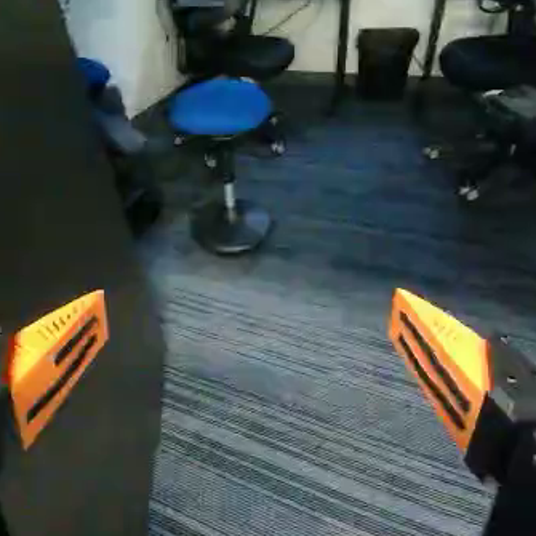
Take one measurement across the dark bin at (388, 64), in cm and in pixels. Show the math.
Real size ≈ 31.6 cm
Opposite edges: (359, 64), (408, 64)
Apparent size = 408 - 359 = 49 px
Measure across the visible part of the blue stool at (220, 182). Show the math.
Real size ≈ 61.2 cm
Opposite edges: (220, 79), (220, 253)
Apparent size = 253 - 79 = 174 px
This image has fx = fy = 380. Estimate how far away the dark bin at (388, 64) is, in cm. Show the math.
Distance from the camera = focal length * real size / apparent size = 380 * 31.6 / 49 = 245.1 cm
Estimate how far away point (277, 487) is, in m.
0.849
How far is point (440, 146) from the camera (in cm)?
200.5
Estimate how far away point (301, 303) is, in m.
1.257
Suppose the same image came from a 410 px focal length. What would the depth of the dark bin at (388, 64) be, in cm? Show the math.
Distance from the camera = focal length * real size / apparent size = 410 * 31.6 / 49 = 264.4 cm
